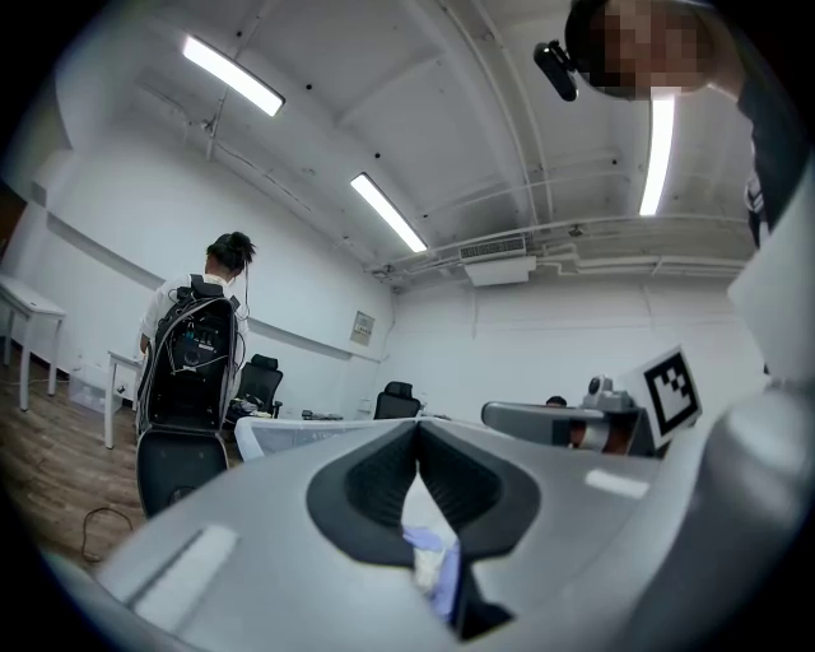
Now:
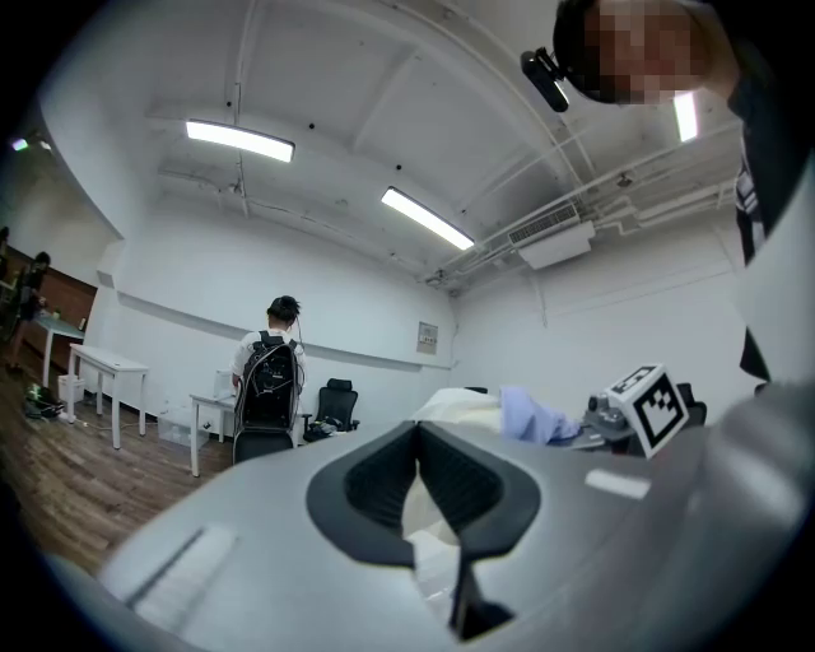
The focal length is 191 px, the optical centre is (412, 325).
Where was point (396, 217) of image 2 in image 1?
[360, 202]
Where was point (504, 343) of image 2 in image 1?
[434, 346]
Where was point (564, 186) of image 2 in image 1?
[522, 221]
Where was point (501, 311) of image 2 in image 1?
[436, 316]
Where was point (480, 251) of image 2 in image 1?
[430, 257]
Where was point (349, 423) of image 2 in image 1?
[271, 404]
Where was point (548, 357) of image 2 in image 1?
[471, 365]
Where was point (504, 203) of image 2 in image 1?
[464, 219]
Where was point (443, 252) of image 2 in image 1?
[395, 249]
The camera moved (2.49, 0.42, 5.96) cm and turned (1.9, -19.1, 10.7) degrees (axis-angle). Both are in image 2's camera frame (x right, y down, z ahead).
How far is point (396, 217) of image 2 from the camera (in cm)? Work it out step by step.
In image 1: (360, 202)
Lens distortion: too large to triangulate
Estimated depth ≈ 257.6 cm
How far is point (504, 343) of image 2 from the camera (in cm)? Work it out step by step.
In image 1: (434, 346)
Lens distortion: small
With the camera's turn undone = (434, 346) rotated by (-1.9, 19.1, -10.7) degrees = (508, 344)
Parallax in x = 508 - 504 = 4 px, too small to triangulate
Estimated depth ≈ 291.5 cm
